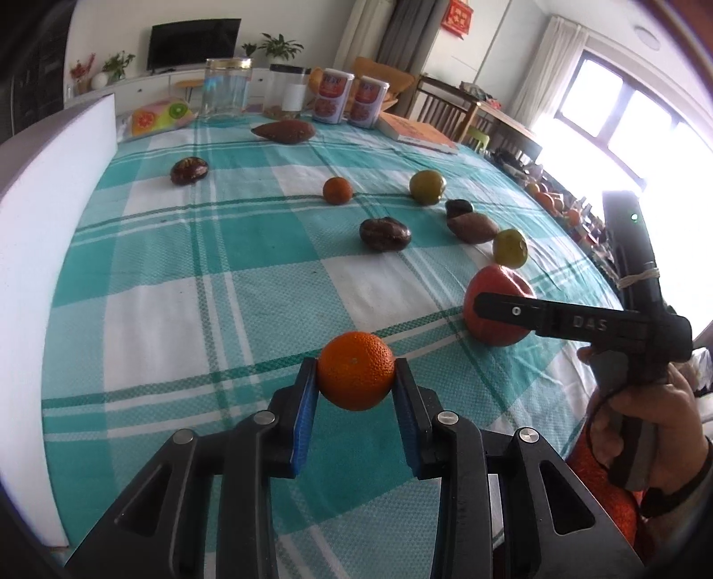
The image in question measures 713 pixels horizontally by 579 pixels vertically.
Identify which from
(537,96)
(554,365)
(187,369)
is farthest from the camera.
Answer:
(537,96)

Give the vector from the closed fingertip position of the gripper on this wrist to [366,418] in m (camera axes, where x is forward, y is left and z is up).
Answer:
(0.021, -0.008, -0.039)

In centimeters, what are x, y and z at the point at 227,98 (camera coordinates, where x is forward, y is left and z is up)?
(36.7, 22.7, 35.8)

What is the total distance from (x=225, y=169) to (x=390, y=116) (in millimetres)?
481

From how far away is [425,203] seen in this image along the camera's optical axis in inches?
13.62

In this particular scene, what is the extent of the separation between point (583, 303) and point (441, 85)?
2.24 metres

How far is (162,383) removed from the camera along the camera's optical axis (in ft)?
0.41

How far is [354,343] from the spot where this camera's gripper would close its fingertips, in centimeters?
1.9

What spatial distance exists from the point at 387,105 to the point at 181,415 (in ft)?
6.73

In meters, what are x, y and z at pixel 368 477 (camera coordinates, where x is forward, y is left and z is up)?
(0.128, -0.009, -0.101)

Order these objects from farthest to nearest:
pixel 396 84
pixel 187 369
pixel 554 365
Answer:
pixel 396 84, pixel 554 365, pixel 187 369

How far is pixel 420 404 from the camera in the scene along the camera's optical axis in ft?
0.27

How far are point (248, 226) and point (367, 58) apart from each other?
280.4cm

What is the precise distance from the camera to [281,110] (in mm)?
439

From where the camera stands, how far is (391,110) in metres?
2.23

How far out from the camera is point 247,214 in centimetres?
23.8

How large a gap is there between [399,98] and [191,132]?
2486mm

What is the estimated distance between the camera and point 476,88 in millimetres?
1790

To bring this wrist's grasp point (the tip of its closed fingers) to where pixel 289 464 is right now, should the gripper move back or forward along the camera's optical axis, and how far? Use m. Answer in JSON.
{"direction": "back", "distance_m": 0.068}

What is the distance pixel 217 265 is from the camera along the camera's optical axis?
19.1 centimetres

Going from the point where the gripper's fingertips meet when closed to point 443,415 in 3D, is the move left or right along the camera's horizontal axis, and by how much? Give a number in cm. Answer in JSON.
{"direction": "right", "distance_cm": 2.7}

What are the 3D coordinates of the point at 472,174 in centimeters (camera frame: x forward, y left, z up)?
(54.0, -27.2, 27.3)

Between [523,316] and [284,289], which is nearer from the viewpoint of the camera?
[523,316]

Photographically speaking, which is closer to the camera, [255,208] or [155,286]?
[155,286]

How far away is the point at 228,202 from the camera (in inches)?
9.56

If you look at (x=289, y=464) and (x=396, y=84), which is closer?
(x=289, y=464)

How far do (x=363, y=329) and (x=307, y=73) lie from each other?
1.684 feet
